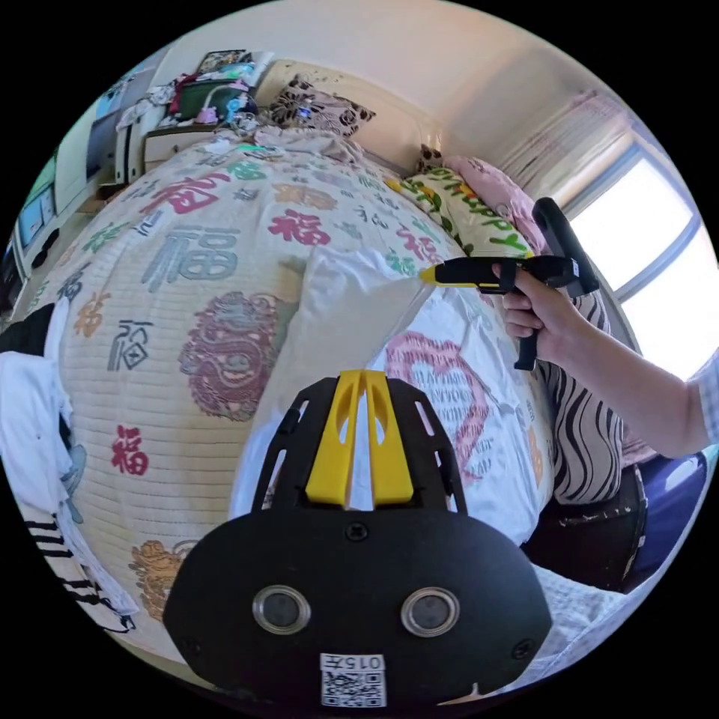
closer one (the point at (451, 403), the point at (466, 200)):
the point at (451, 403)
depth to the point at (546, 391):
78.7 centimeters
the point at (187, 287) camera range:
23.3 centimeters
camera range to the point at (398, 258):
50.9 centimeters
closer to viewer the point at (201, 236) vs the point at (288, 229):
the point at (201, 236)
Distance (the point at (187, 287), the point at (201, 236)):
13.9 centimeters
distance from the point at (398, 258) to the point at (288, 229):
28.6 centimeters
